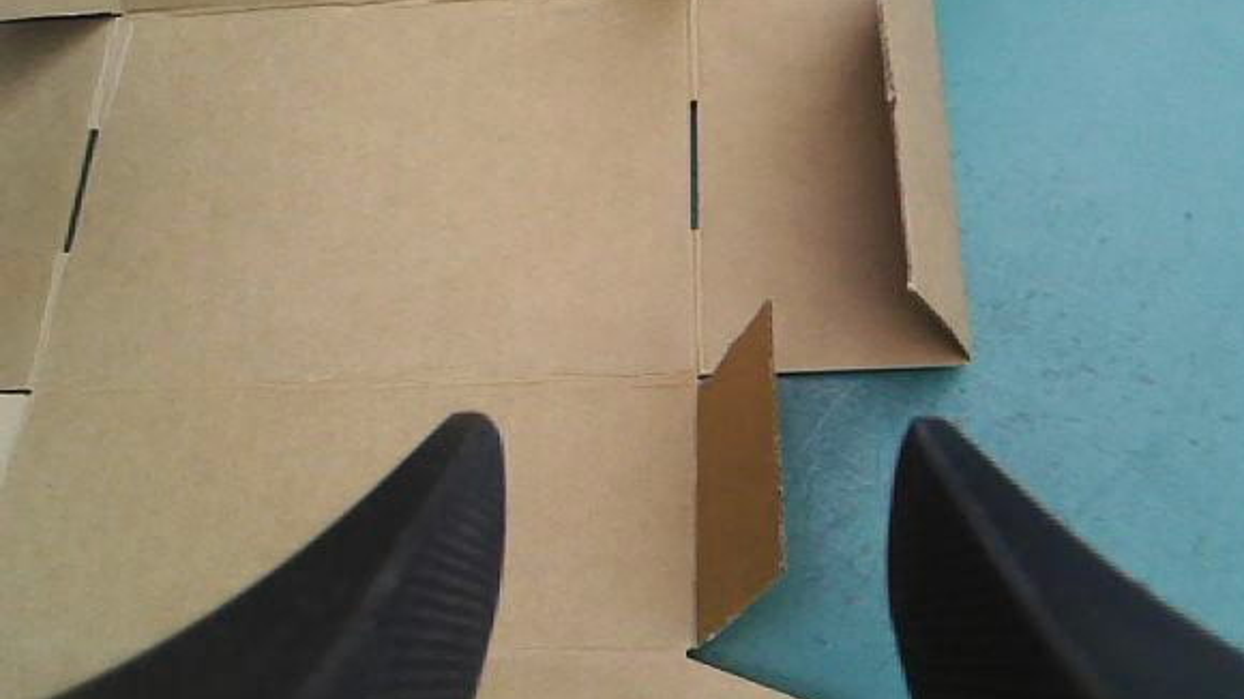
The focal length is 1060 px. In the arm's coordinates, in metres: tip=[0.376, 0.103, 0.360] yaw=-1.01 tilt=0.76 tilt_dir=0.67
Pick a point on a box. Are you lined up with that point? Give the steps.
Box: pixel (402, 134)
Spot straight below the gripper: (759, 592)
Error right in the picture ≈ -0.157 m
Error up in the picture ≈ 0.193 m
Picture right, in the arm's axes = (cos(yaw), sin(yaw)) = (cos(-1.01), sin(-1.01)) = (0.532, -0.847)
Picture up, in the arm's axes = (-sin(yaw), cos(yaw)) = (0.847, 0.532)
Move = error right * picture right + error up * picture up = -0.157 * (0.532, -0.847) + 0.193 * (0.847, 0.532) = (0.080, 0.236) m
Goal = tip + move = (0.376, 0.103) + (0.080, 0.236) = (0.456, 0.339) m
Length of the move = sqrt(0.080^2 + 0.236^2) = 0.249 m
Lined up (within 0.02 m)? 0.249 >= 0.02, so no
